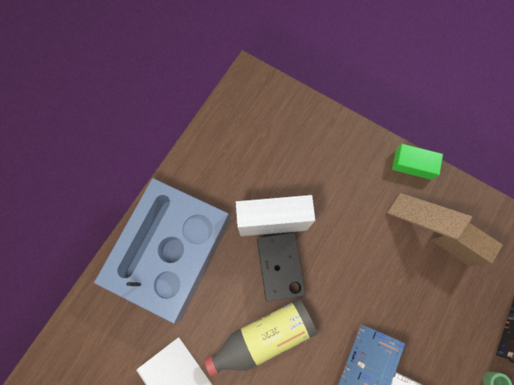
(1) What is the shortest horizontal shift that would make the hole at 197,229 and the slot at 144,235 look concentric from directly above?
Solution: 9.5 cm
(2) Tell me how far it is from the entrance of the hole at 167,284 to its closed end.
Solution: 1.9 cm
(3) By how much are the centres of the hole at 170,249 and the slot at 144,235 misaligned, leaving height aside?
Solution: 5.5 cm
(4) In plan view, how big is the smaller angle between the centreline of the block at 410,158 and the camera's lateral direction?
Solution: 15 deg
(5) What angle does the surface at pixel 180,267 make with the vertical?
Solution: 90 deg
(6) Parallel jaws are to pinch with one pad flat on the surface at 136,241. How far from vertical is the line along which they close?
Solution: 89 deg
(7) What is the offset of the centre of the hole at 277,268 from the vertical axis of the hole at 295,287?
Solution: 4.7 cm
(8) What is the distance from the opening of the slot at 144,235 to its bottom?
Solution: 5.5 cm
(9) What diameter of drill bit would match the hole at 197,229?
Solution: 5.4 cm
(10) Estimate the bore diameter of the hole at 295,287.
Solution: 2.2 cm
